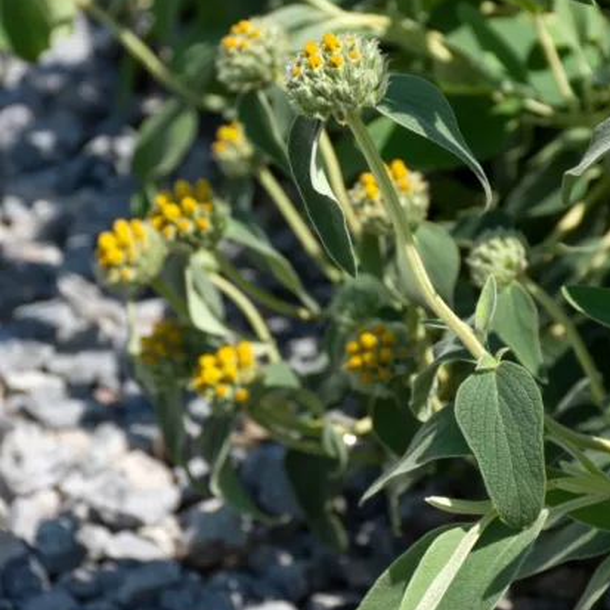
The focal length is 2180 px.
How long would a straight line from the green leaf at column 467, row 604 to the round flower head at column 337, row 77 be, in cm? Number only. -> 18.0
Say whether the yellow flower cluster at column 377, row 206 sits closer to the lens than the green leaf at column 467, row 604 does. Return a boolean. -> False
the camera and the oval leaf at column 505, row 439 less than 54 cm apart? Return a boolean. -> False
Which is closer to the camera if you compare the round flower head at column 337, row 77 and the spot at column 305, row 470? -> round flower head at column 337, row 77
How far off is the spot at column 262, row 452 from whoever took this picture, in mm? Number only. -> 1064
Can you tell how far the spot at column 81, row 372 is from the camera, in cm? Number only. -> 114.4
